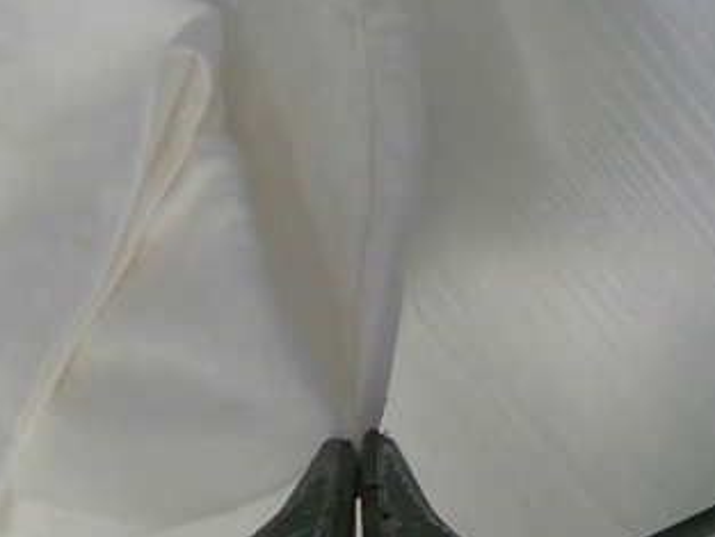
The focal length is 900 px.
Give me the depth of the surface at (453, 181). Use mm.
222 mm
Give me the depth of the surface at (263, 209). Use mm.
228 mm
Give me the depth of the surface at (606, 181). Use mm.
211 mm
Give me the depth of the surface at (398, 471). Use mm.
122 mm
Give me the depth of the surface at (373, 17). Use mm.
212 mm
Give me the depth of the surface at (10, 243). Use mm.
252 mm
